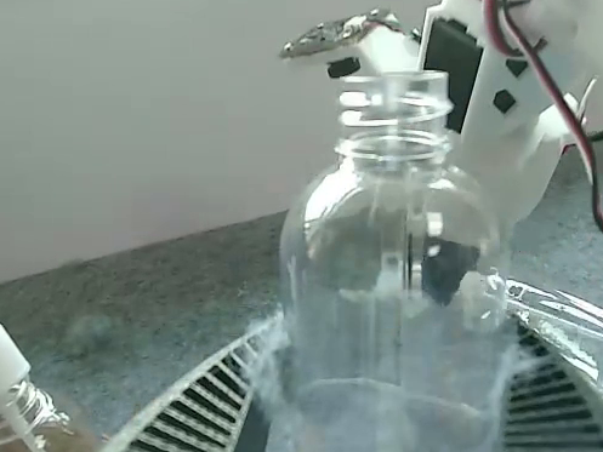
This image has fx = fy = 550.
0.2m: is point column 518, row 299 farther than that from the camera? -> Yes.
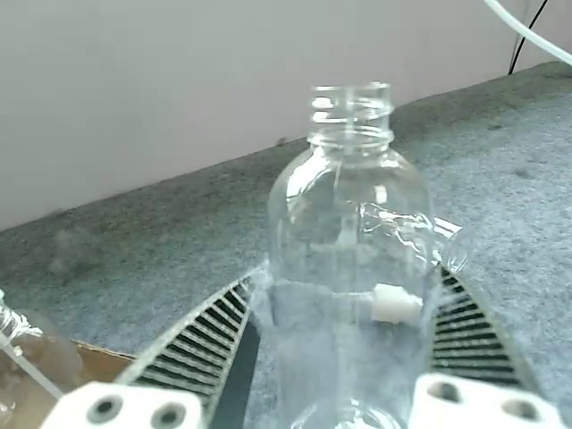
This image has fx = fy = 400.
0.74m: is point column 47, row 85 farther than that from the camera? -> No.
